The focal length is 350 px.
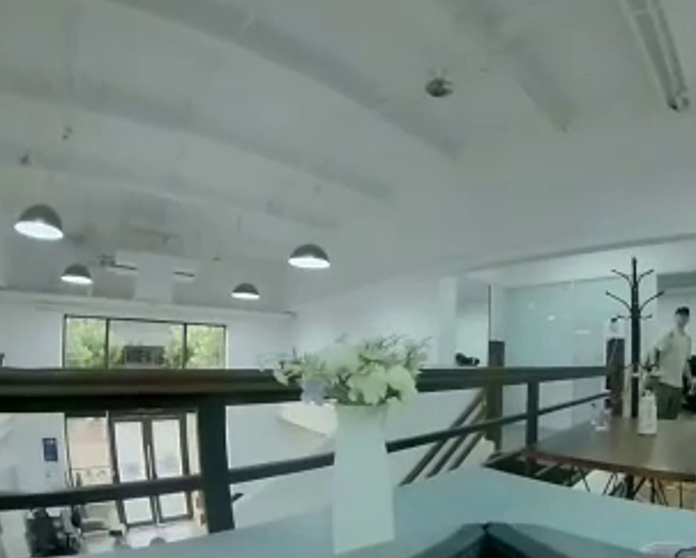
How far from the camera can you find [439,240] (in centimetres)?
450.1

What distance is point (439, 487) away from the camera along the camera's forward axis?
70.9 cm

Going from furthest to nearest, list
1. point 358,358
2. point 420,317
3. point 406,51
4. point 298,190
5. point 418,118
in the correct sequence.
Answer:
1. point 298,190
2. point 420,317
3. point 418,118
4. point 406,51
5. point 358,358

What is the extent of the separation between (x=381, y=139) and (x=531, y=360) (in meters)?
3.84

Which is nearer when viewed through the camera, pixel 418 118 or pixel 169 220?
pixel 418 118

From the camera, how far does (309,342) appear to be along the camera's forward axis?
6.63m

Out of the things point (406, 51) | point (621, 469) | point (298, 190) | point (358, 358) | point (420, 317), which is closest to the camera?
point (358, 358)

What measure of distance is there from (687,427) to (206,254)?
708.6 centimetres

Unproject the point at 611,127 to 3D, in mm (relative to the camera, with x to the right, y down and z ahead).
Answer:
(2419, -1674, 2774)

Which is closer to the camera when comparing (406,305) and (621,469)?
(621,469)

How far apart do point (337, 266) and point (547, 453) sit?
18.202ft

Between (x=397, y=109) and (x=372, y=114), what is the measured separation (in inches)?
11.25

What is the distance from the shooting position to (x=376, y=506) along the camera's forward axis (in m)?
0.44

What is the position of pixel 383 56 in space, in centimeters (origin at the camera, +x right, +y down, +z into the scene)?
(19.9, -202.4, 309.8)

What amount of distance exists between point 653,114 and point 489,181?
1.94m

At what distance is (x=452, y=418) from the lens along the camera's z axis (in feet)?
10.15

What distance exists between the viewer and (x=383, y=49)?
118.90 inches

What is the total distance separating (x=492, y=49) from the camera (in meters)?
2.67

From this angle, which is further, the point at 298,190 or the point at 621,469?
the point at 298,190

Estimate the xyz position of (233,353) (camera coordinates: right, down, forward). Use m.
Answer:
(-2.096, 1.277, 6.500)

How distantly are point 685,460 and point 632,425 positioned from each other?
0.69m

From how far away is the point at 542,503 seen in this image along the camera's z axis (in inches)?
21.07

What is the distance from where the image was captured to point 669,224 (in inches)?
84.87
